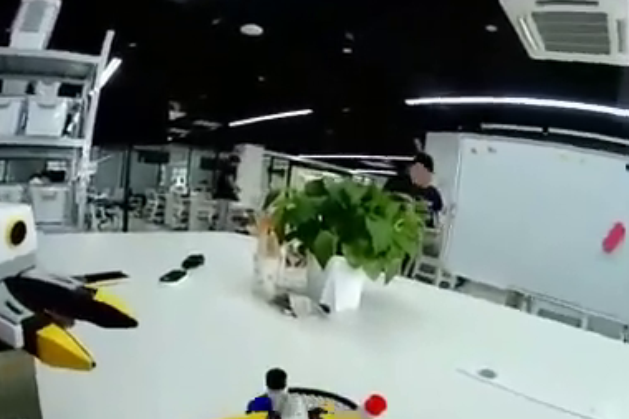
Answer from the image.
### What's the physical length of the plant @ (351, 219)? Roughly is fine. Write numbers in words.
thirty-seven centimetres

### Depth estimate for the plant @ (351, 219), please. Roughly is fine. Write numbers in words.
seventy-one centimetres

